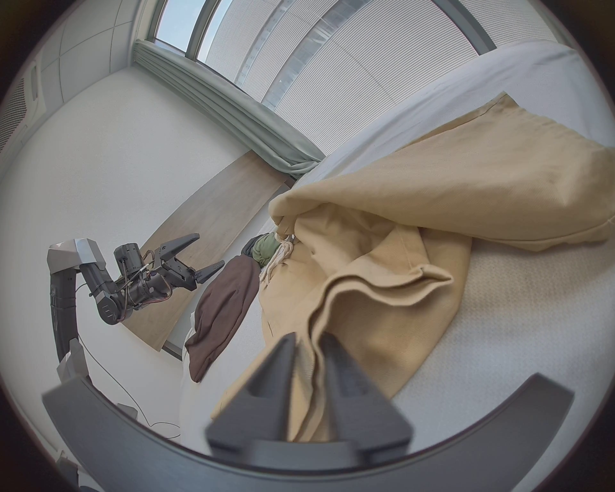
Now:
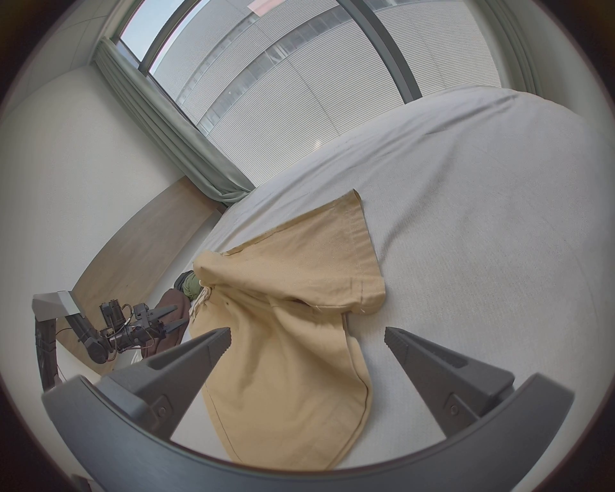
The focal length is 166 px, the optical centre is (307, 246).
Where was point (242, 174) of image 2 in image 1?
[312, 143]
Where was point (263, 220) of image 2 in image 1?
[359, 163]
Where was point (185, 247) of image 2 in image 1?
[254, 220]
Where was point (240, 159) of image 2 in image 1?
[308, 128]
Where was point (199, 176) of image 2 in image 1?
[265, 148]
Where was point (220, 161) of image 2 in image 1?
[287, 131]
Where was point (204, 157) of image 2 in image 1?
[270, 128]
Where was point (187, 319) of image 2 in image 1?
[255, 287]
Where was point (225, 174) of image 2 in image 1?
[293, 143]
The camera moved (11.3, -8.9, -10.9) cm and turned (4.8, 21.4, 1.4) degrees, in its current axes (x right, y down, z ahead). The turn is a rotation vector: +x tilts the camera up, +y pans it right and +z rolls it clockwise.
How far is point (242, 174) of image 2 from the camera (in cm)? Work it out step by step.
In image 1: (312, 143)
Lens distortion: too large to triangulate
Depth by eye ≈ 121.1 cm
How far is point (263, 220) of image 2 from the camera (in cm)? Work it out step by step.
In image 1: (359, 163)
Lens distortion: too large to triangulate
Depth by eye ≈ 51.4 cm
